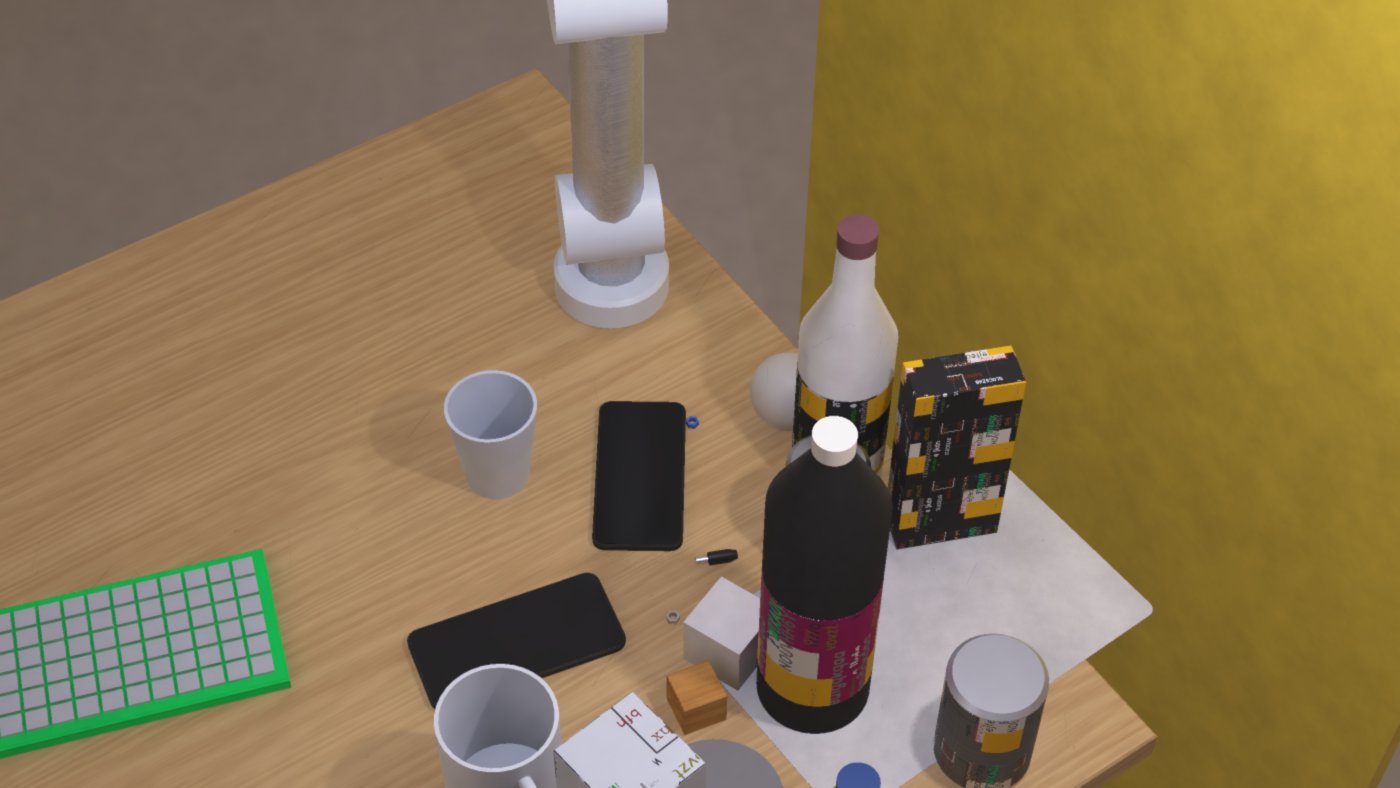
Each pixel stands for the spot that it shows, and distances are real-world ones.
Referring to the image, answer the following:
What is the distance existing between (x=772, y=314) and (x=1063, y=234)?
98.7 cm

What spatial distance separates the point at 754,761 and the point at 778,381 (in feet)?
1.085

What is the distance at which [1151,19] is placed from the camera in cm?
183.1

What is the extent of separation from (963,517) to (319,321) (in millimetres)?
599

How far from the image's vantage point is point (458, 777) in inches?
58.81

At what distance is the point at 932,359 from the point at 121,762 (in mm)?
682

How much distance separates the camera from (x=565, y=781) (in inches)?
54.16

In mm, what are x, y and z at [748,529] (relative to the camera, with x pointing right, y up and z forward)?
(40, -111, 1741)

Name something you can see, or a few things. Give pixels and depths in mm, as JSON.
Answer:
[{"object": "can", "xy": [990, 711], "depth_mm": 1504}, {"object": "box", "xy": [953, 445], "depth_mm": 1633}]

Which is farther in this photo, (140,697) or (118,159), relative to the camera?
(118,159)

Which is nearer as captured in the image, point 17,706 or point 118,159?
point 17,706

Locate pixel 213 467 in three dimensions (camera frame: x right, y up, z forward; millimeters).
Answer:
(-407, -62, 1779)

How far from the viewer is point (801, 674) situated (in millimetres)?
1557

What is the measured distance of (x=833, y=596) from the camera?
1476 mm

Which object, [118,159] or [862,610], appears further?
[118,159]

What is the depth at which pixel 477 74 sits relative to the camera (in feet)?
11.067

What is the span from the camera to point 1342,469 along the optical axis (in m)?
1.880

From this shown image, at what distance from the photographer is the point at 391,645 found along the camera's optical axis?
1667 mm
